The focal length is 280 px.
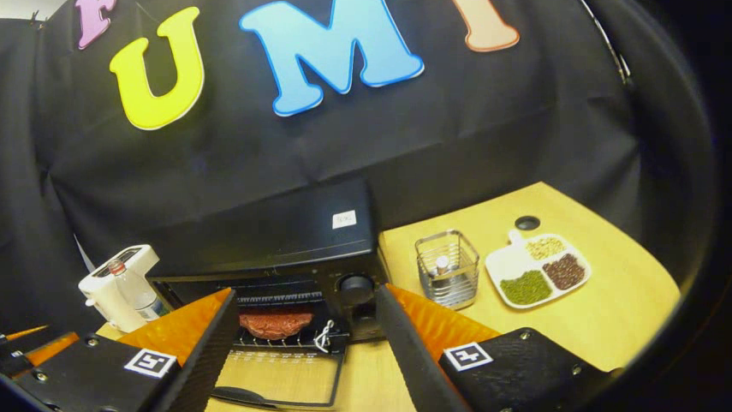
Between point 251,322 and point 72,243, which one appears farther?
point 72,243

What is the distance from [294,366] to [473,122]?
0.610 m

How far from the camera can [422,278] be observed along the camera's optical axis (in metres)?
0.419

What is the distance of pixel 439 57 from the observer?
1.638ft

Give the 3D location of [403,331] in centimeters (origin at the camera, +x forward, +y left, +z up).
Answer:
(11.0, -1.9, -6.2)

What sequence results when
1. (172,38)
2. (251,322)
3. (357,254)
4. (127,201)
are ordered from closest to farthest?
1. (357,254)
2. (251,322)
3. (172,38)
4. (127,201)

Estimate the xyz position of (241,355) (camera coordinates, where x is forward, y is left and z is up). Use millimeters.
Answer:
(342, 174, -274)

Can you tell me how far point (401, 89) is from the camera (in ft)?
1.719

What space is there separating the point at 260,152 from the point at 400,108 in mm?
321

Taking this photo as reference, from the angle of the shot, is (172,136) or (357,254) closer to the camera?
(357,254)

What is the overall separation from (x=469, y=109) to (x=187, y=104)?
2.097 ft

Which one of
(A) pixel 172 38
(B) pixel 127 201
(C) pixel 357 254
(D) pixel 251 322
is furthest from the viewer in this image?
(B) pixel 127 201

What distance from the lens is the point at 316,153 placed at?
0.567 metres

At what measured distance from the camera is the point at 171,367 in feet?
0.188

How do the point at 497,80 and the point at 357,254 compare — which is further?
the point at 497,80

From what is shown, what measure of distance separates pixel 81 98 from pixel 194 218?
1.868 feet

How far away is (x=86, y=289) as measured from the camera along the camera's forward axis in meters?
0.316

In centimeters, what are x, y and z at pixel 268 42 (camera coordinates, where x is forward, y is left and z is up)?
(45.8, 18.8, 39.1)

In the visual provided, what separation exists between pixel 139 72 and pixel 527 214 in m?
0.993

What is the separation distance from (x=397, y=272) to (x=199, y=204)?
19.64 inches

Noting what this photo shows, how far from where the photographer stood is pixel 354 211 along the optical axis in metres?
0.366

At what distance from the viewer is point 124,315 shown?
36.6 cm

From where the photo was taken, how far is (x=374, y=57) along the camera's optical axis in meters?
0.492
